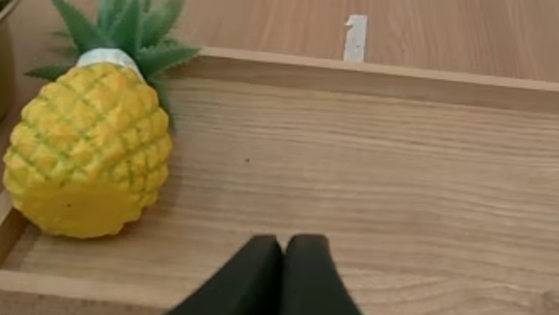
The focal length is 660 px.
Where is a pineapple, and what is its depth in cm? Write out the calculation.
Pixel: (90, 142)
Opposite edges: (45, 89), (171, 125)
Apparent size = √((171 − 45)² + (125 − 89)²) = 131 px
Actual size ≈ 4.8 cm
Depth = focal length × actual size / apparent size = 660 × 4.8 / 131 = 24.2 cm
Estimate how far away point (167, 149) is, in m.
0.258
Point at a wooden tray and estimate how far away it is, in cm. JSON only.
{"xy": [475, 201], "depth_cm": 29.3}
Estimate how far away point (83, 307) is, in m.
0.223
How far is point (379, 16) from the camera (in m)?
0.437
